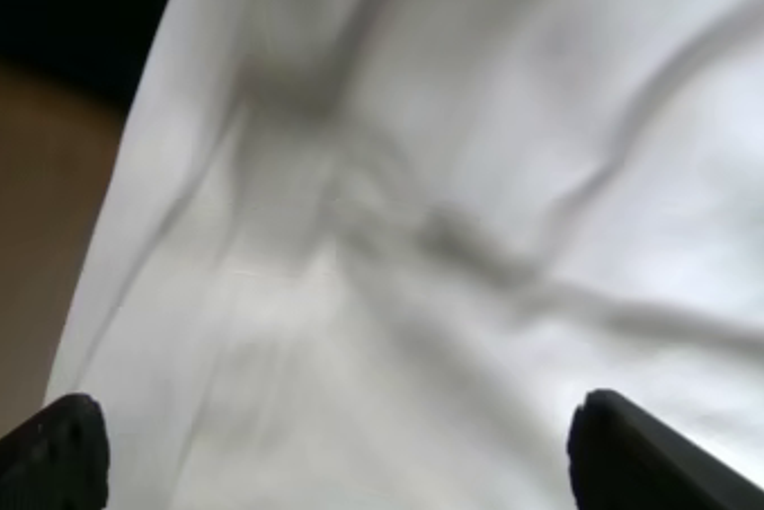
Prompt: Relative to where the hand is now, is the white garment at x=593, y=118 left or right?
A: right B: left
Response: A: right

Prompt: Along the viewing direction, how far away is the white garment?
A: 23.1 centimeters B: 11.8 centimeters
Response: A: 23.1 centimeters

